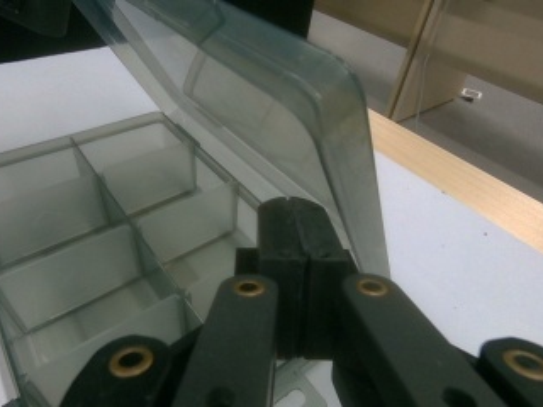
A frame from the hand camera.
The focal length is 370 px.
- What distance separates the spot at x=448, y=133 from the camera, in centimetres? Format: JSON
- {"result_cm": 177.7}
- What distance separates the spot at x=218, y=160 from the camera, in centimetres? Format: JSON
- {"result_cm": 22.6}
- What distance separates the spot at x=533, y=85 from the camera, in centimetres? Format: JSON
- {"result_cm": 131.6}
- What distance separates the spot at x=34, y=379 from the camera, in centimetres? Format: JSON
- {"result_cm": 12.2}
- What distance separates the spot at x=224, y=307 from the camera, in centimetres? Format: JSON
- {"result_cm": 6.4}
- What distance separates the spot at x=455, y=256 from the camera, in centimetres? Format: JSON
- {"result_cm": 24.7}
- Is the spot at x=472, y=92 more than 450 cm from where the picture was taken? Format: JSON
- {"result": false}
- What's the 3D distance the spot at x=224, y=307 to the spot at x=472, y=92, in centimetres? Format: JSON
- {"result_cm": 244.9}
